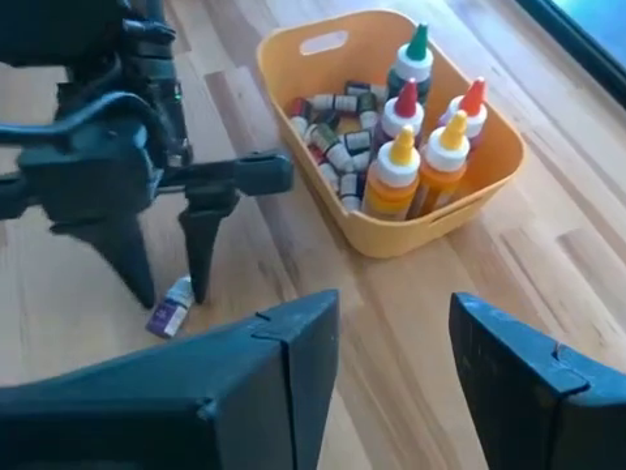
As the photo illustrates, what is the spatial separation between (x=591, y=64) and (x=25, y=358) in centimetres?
60.3

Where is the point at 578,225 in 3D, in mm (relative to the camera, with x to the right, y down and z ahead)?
(240, -9, 357)

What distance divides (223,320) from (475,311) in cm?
25.2

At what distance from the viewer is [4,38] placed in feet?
0.558

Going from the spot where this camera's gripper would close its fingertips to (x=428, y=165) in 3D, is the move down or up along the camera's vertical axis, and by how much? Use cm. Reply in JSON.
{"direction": "up", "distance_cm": 6.5}

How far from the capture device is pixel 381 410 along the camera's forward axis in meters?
0.284

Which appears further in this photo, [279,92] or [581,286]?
[279,92]

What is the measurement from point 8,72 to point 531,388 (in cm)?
51.8

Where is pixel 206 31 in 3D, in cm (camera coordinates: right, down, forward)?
(-11.3, -21.9, 47.1)

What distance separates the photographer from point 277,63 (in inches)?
14.25

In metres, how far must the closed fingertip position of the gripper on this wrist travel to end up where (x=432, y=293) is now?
0.231

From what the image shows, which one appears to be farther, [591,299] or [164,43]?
[591,299]

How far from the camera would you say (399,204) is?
282 mm

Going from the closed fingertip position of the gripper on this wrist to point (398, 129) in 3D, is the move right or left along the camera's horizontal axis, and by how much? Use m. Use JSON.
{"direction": "right", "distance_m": 0.035}

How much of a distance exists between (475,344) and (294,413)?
4.2cm

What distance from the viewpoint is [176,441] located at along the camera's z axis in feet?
0.124

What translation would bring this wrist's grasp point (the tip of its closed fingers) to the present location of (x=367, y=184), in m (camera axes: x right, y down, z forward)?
(0.014, -0.052, 0.178)

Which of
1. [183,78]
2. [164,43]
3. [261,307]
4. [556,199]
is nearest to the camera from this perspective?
[164,43]

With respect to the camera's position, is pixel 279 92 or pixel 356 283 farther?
pixel 279 92

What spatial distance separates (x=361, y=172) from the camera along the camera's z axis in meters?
0.363

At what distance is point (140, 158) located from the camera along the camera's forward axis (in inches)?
8.05

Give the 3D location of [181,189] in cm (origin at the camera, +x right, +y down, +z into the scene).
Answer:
(-8.0, -2.8, 27.2)

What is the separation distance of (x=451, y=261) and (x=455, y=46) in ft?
0.919

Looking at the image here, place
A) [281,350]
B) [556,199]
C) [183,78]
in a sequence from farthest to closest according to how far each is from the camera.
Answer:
1. [183,78]
2. [556,199]
3. [281,350]

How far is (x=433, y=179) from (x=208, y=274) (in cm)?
16.7

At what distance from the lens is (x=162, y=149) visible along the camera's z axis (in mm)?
248

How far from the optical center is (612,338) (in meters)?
0.307
